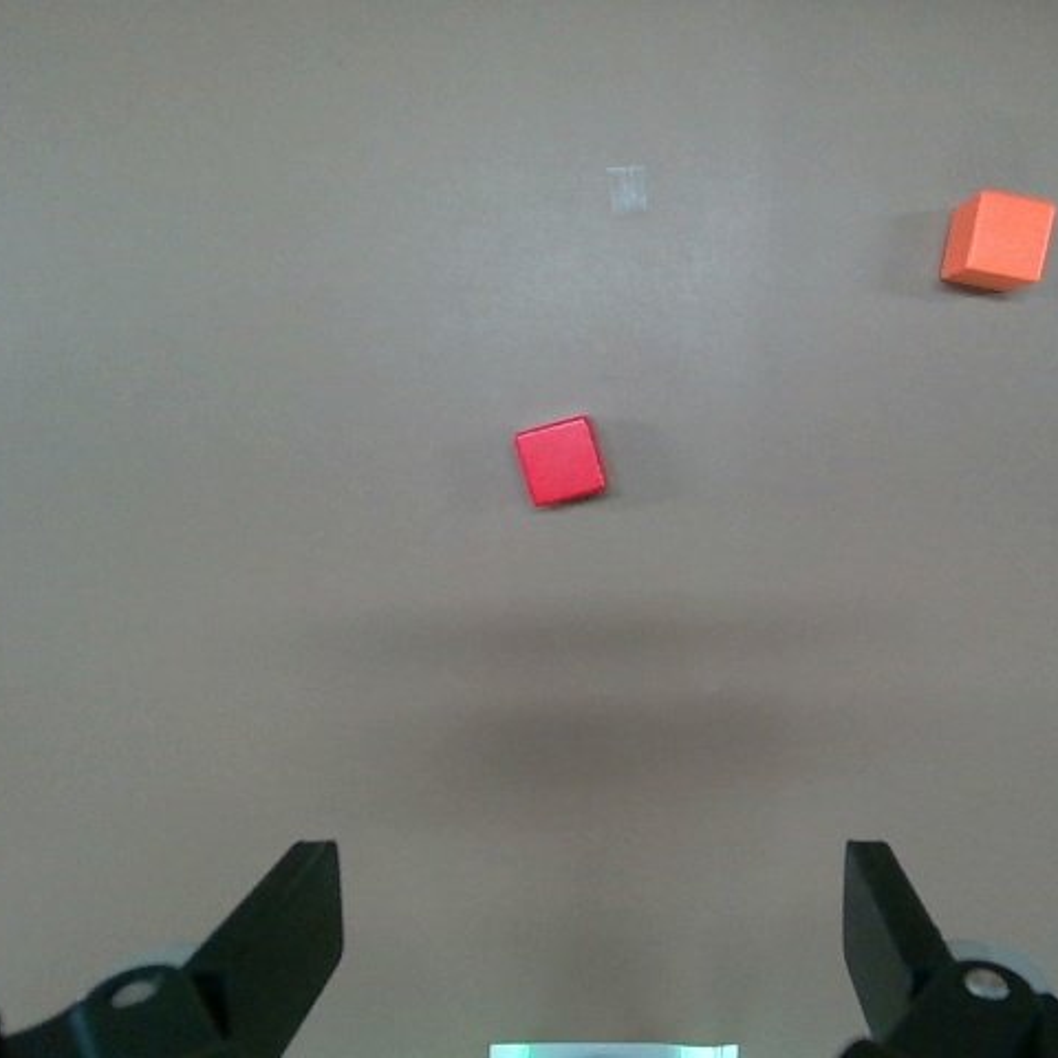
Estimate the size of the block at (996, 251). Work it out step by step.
Physical span: about 6.0 cm
Opposite edges: (989, 290), (1008, 193)
Apparent span = sqrt((1008 - 989)^2 + (290 - 193)^2) = 99 px
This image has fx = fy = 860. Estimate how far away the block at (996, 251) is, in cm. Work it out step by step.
Depth = focal length * physical span / apparent span = 860 * 6.0 / 99 = 52.1 cm
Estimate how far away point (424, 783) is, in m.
0.63
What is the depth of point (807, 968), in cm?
66.3
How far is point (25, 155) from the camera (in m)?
0.55
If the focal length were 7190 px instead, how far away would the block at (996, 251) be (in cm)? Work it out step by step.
Depth = focal length * physical span / apparent span = 7190 * 6.0 / 99 = 435.8 cm
